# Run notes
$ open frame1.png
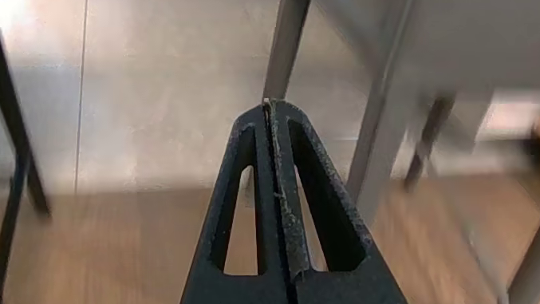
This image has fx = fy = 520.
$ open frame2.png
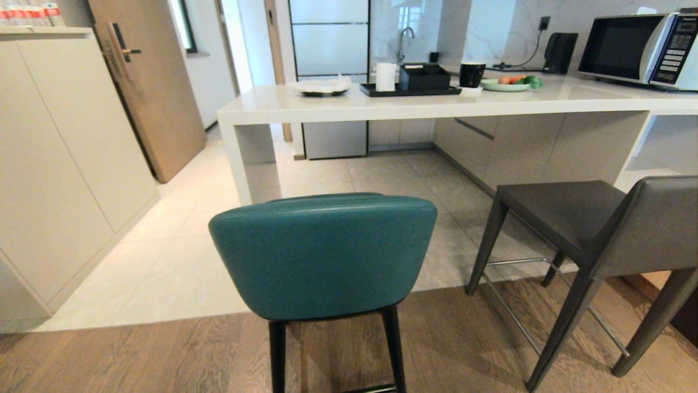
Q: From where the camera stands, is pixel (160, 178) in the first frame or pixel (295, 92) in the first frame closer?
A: Pixel (160, 178) in the first frame.
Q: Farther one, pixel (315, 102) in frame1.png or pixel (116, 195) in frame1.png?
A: Pixel (315, 102) in frame1.png.
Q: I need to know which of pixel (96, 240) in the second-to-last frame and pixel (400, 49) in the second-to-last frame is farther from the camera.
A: Pixel (96, 240) in the second-to-last frame.
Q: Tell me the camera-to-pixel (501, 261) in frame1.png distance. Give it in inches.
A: Around 45.5in.
